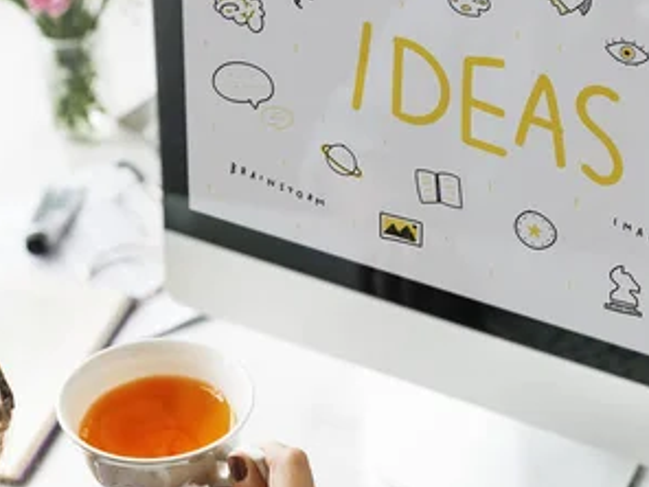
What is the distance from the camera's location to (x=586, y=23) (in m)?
1.05

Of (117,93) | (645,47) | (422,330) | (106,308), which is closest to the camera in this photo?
(645,47)

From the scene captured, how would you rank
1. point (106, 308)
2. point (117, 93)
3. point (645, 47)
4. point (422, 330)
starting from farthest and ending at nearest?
1. point (117, 93)
2. point (106, 308)
3. point (422, 330)
4. point (645, 47)

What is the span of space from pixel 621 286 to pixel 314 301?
0.25 m

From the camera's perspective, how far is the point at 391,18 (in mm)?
1125

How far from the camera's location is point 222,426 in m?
1.16

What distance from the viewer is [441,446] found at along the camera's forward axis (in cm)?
136

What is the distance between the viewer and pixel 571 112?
42.7 inches

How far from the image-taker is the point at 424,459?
1.35 metres

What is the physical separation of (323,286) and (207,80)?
0.17 m

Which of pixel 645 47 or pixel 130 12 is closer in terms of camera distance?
pixel 645 47

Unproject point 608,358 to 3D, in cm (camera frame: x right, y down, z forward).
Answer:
(19, 8, 117)

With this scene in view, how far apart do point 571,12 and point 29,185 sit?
758 mm

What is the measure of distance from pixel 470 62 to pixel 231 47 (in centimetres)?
18

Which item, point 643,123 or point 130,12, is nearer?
point 643,123

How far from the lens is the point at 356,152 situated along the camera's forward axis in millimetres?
1189

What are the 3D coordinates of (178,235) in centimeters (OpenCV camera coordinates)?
(-11, -1, 132)

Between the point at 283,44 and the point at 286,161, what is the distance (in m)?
0.09

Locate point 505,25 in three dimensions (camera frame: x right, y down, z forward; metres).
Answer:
(0.11, -0.14, 1.08)

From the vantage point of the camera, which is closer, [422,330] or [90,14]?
[422,330]

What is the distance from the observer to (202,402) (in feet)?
3.88

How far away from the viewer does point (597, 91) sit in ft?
3.50

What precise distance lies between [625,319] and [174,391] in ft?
1.02
